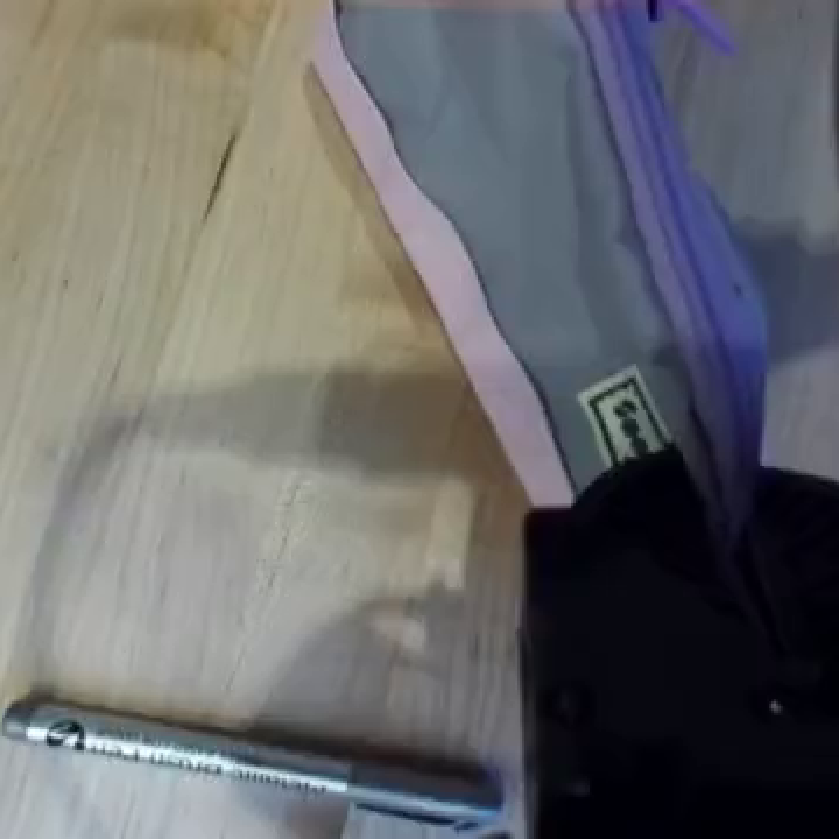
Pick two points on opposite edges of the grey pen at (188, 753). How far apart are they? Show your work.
Actual span ≈ 14.2 cm
Edges: (2, 722), (498, 806)
Span in pixels = √((498 - 2)² + (806 - 722)²) = 503 px
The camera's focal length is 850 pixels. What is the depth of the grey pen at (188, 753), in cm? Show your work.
Depth = focal length × actual span / span in pixels = 850 × 14.2 / 503 = 24.0 cm
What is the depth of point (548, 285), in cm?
21.6
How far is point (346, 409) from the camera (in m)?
0.262
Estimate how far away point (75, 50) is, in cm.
26.6
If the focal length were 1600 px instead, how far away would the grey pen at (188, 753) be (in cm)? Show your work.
Depth = focal length × actual span / span in pixels = 1600 × 14.2 / 503 = 45.2 cm
